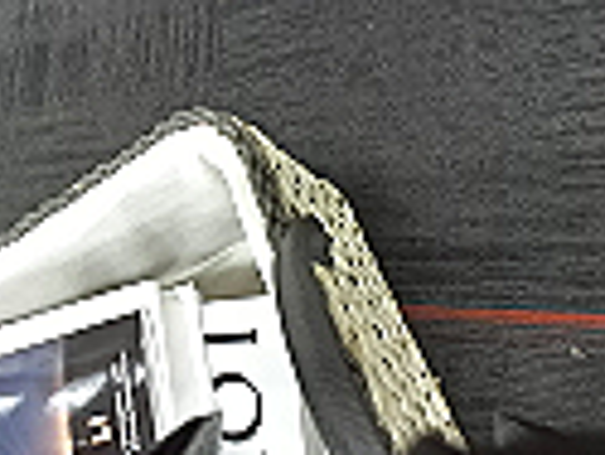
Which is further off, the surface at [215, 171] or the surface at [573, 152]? the surface at [573, 152]
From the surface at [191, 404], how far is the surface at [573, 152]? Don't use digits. thirty centimetres
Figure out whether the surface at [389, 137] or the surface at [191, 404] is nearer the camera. the surface at [191, 404]
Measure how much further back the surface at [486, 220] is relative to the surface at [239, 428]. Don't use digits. eleven centimetres
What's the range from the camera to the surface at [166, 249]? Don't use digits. thirty centimetres
